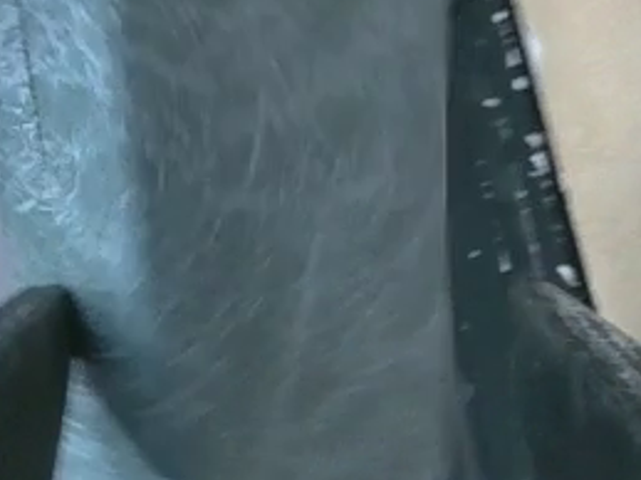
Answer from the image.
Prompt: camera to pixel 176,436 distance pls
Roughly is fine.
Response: Approx. 15 centimetres

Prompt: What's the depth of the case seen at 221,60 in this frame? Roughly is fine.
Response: Approx. 13 centimetres

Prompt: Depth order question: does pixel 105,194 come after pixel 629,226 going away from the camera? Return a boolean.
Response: False

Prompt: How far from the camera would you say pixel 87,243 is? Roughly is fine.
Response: Approx. 13 centimetres

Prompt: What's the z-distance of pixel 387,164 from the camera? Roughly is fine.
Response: Approx. 16 centimetres

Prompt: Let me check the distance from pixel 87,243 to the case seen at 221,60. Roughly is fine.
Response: Approx. 3 centimetres

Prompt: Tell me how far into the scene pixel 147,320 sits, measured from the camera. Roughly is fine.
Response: Approx. 14 centimetres

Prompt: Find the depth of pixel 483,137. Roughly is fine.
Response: Approx. 32 centimetres

